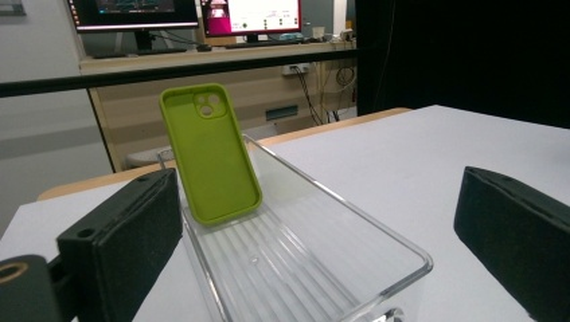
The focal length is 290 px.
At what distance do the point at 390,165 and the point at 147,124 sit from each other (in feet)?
4.092

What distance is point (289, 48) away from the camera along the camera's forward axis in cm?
156.2

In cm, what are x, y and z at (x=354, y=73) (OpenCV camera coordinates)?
(42.2, -54.0, 179.9)

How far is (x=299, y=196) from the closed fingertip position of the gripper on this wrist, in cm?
14.2

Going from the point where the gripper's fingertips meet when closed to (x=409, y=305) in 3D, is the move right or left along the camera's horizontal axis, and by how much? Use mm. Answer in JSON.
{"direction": "right", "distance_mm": 49}

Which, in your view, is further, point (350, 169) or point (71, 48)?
point (71, 48)

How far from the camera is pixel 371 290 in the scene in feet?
0.628

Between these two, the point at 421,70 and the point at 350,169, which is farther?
the point at 421,70

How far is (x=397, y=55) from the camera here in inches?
56.89

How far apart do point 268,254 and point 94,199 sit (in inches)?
10.13

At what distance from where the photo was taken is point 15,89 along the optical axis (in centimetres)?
85.1

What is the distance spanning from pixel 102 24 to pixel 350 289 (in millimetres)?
1758

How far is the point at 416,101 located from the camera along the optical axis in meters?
1.552

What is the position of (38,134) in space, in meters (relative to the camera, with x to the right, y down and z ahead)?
(-0.976, -0.101, 1.140)

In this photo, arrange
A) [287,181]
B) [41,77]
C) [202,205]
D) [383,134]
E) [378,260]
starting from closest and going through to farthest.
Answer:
[378,260] < [287,181] < [202,205] < [383,134] < [41,77]

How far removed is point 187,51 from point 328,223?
5.035ft

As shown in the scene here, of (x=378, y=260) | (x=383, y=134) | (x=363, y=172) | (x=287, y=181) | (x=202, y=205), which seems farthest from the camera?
(x=383, y=134)

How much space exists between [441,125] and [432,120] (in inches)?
1.35

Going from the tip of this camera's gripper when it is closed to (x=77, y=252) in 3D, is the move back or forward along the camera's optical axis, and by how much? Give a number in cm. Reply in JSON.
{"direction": "back", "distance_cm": 5.8}

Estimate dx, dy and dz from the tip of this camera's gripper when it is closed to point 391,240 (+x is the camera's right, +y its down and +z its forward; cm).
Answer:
(4.9, 3.7, 4.8)

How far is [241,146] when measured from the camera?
329 millimetres

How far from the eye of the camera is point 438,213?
0.303 metres

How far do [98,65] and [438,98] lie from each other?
1520mm

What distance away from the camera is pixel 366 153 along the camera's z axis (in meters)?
0.457

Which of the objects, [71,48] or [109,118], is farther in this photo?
[109,118]

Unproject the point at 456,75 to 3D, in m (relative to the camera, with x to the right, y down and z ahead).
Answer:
(0.767, -0.382, 1.305)

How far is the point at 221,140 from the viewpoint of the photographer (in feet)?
1.071
